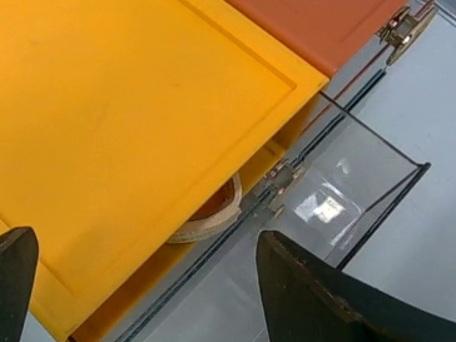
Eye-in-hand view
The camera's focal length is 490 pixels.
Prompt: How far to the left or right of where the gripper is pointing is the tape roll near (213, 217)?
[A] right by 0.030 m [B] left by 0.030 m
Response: A

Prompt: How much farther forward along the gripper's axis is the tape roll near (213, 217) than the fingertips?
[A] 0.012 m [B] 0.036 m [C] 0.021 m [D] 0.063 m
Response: D

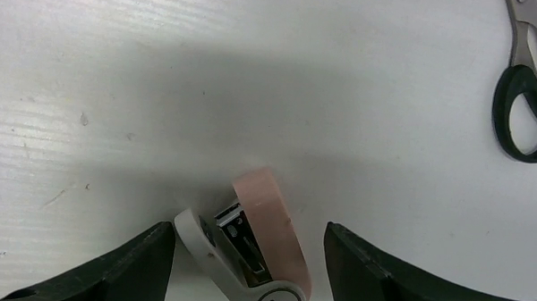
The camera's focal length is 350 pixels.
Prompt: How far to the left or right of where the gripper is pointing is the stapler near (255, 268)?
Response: Right by 0.003 m

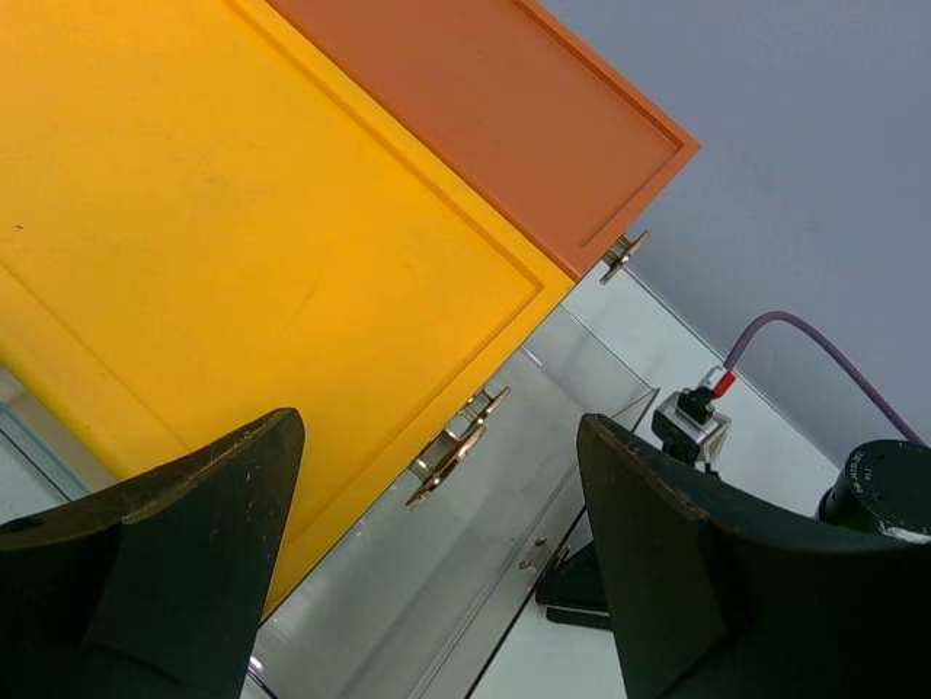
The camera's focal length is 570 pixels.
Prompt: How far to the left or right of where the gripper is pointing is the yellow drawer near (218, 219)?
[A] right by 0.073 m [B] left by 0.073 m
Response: B

